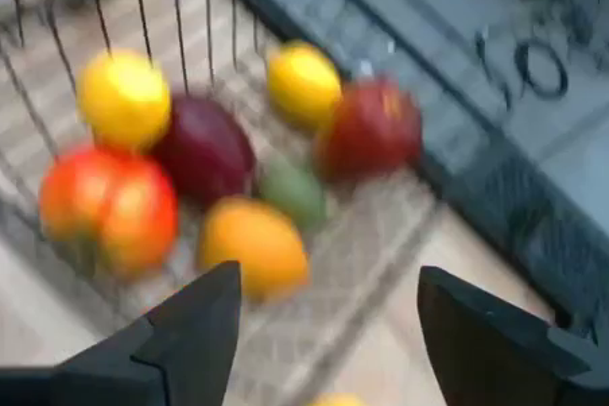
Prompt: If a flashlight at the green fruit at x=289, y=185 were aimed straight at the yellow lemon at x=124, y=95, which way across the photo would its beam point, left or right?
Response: left

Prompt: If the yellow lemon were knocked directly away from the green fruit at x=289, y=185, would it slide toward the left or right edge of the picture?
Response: left

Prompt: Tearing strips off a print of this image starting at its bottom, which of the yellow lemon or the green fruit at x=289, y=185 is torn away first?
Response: the green fruit

